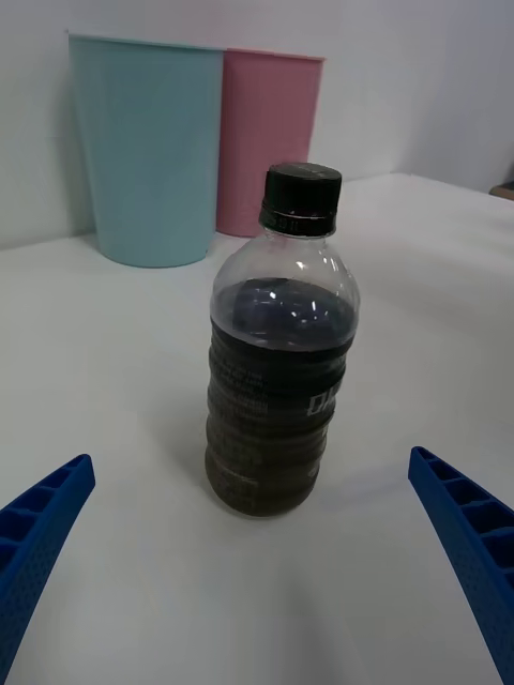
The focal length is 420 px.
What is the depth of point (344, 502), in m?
0.253
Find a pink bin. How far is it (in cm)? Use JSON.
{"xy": [265, 110], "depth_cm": 50.8}
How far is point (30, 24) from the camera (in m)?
0.435
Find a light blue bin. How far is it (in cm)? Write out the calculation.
Location: (150, 136)
Endpoints: (136, 264), (146, 43)
Apparent size = sqrt((146 - 136)^2 + (264 - 43)^2) = 221 px
Real size ≈ 21.8 cm
Depth = focal length * real size / apparent size = 420 * 21.8 / 221 = 41.4 cm
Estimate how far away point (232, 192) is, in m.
0.568
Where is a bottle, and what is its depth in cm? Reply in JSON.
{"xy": [284, 322], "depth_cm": 17.0}
